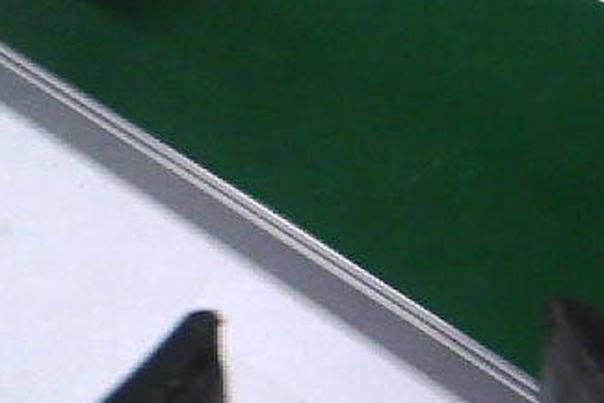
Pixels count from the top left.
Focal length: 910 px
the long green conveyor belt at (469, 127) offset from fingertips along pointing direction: 21.2 centimetres.
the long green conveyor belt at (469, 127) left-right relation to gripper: Right.
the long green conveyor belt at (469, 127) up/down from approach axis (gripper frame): Down by 4.6 centimetres.
